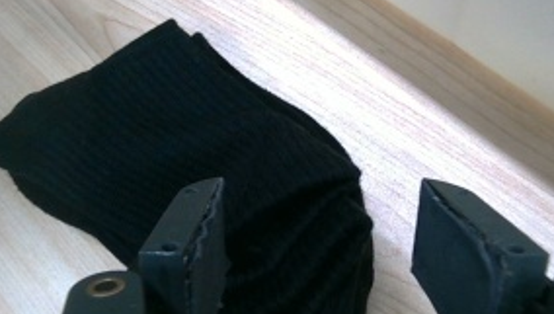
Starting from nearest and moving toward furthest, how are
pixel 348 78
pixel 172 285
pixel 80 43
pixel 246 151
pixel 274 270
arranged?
pixel 172 285, pixel 274 270, pixel 246 151, pixel 348 78, pixel 80 43

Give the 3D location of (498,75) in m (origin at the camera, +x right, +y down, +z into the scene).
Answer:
(0.082, -0.030, 0.158)

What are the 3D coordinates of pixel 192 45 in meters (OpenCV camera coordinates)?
(-0.033, -0.042, 0.166)

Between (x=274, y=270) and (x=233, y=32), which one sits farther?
(x=233, y=32)

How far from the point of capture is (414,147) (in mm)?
158

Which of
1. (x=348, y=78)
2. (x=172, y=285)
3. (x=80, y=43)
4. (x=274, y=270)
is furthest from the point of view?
(x=80, y=43)

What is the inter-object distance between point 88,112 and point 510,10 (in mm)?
145

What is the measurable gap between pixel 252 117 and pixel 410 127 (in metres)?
0.061

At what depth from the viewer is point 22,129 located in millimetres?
172

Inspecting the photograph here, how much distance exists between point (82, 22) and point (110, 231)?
118 millimetres

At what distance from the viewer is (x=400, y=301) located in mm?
144

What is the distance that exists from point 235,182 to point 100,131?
6.3 cm

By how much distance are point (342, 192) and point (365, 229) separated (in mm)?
12

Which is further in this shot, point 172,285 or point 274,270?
point 274,270

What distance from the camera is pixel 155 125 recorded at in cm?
15.3

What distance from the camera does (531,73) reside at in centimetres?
14.1

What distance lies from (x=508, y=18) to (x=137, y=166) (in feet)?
0.412

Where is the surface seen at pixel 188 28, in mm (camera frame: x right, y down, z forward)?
(-40, -58, 197)

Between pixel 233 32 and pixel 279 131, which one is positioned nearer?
pixel 279 131

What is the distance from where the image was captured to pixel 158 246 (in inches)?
2.69

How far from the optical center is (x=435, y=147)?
15.7 cm

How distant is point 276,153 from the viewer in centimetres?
13.0

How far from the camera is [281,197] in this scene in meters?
0.115
